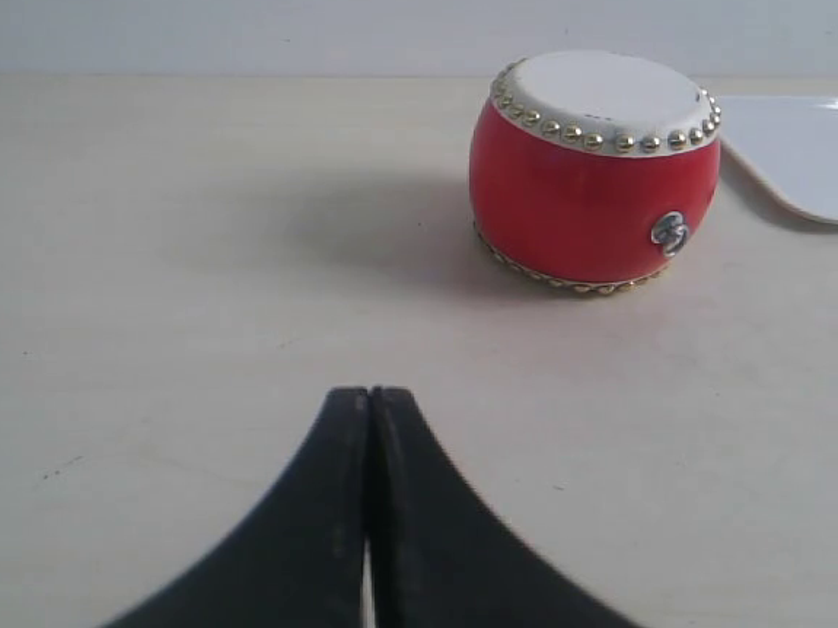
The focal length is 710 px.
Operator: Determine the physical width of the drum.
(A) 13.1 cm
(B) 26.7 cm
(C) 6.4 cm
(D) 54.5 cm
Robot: (A) 13.1 cm
